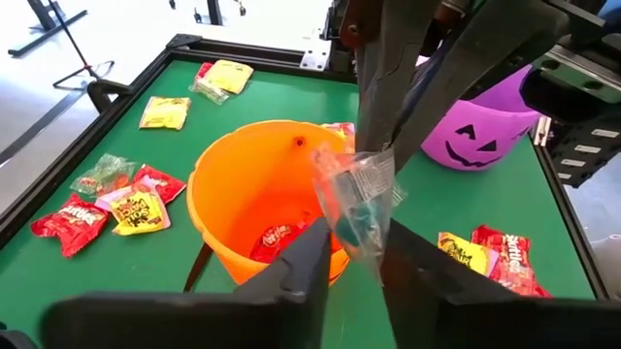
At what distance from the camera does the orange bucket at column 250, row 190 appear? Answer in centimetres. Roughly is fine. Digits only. 39
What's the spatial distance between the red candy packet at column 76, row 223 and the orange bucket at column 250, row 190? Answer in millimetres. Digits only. 222
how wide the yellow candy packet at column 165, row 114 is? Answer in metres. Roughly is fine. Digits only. 0.08
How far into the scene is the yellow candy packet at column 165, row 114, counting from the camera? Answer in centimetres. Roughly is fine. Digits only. 54
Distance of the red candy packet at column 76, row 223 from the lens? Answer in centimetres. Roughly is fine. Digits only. 39
